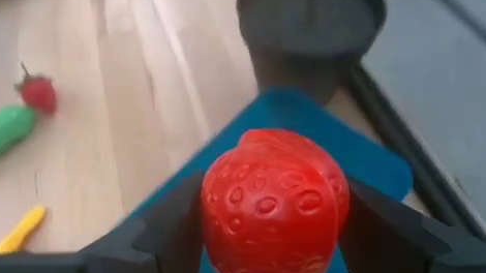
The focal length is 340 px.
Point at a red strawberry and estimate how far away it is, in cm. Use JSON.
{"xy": [36, 89], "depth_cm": 33.8}
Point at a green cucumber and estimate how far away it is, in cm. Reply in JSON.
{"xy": [8, 125], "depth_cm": 32.1}
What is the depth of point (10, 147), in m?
0.334
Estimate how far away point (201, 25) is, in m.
0.419
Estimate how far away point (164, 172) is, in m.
0.315
